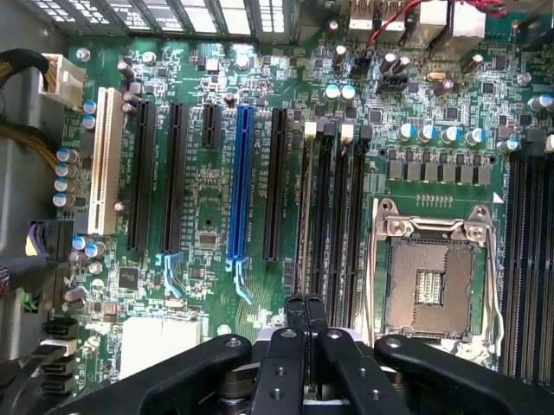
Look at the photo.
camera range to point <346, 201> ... 20 cm
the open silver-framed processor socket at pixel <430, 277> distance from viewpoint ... 20 cm
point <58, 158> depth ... 20 cm
